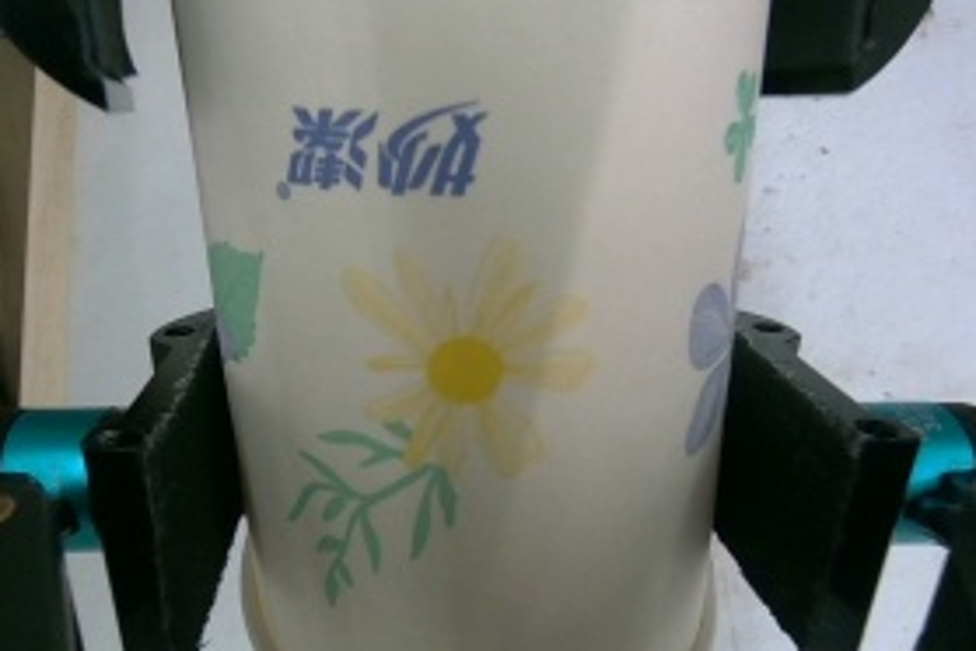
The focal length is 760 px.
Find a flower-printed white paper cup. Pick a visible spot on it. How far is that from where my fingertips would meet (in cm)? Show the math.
Where the fingertips would meet: pixel (465, 446), depth ~ 11.2 cm
Flower-printed white paper cup: pixel (474, 141), depth ~ 6.5 cm
Ahead = object depth - fingertip depth = 6.5 - 11.2 = -4.7 cm
Right of the fingertips ~ -0.3 cm
Down from the fingertips ~ -2.9 cm
Straight-line distance = sqrt(ahead**2 + right**2 + down**2) = sqrt((-4.7)**2 + (-0.3)**2 + (-2.9)**2) = 5.5 cm
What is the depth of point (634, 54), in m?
0.064
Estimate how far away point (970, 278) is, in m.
0.218
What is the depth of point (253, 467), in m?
0.090
